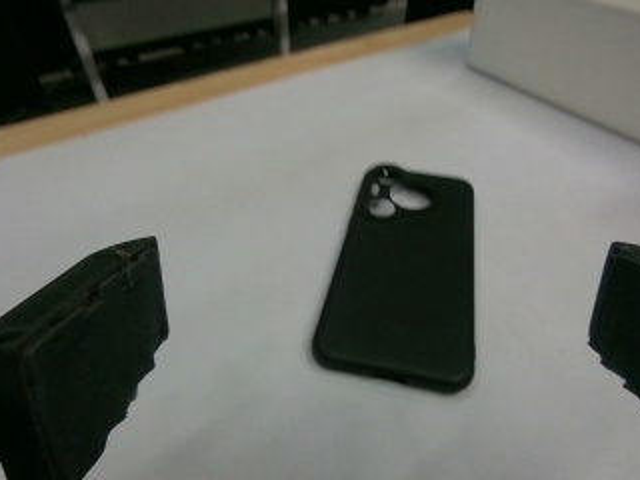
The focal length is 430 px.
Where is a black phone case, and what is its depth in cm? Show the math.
Position in the image: (395, 327)
Edges: (339, 262), (472, 290)
Apparent span = sqrt((472 - 339)^2 + (290 - 262)^2) = 136 px
Physical span ≈ 7.4 cm
Distance = focal length * physical span / apparent span = 430 * 7.4 / 136 = 23.4 cm
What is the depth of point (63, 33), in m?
1.442
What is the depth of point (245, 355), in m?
0.210
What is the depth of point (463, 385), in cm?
19.6
